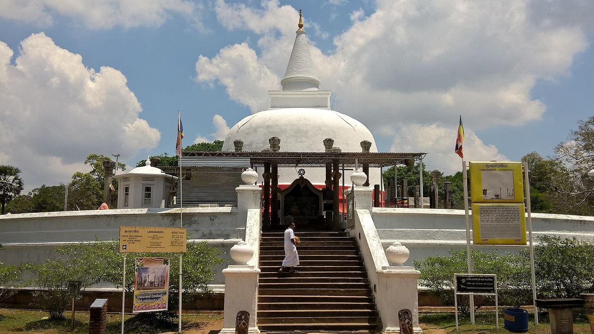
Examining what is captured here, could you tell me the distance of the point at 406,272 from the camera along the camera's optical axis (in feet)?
34.9

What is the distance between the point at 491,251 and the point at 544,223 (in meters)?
1.96

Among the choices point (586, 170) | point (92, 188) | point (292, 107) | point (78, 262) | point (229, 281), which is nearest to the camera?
point (229, 281)

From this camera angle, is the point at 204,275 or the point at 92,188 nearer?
the point at 204,275

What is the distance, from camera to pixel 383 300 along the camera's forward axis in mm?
10734

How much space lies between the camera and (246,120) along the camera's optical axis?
94.0ft

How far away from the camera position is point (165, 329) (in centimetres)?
1152

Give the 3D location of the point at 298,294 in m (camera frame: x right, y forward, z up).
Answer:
(0.03, 11.63, -2.91)

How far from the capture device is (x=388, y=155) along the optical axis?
17969 mm

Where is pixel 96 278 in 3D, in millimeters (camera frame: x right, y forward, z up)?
(-4839, 12273, -2692)

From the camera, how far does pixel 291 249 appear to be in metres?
12.1

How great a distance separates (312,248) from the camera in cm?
1343

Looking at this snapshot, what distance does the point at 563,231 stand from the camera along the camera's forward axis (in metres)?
15.2

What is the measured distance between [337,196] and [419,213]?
12.3 feet

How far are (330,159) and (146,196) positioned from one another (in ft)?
28.0

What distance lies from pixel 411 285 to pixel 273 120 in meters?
17.6

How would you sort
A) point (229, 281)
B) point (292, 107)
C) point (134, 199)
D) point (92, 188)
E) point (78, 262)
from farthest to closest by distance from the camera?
point (92, 188), point (292, 107), point (134, 199), point (78, 262), point (229, 281)

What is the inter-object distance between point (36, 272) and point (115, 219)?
9.97 ft

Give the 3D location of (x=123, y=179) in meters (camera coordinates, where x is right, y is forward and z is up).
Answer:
(-7.53, 21.97, -0.56)

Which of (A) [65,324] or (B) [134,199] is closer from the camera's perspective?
(A) [65,324]

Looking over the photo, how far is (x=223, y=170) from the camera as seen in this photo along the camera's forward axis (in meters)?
20.8

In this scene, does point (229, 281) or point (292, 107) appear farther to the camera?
point (292, 107)

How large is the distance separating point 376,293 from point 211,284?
484 cm
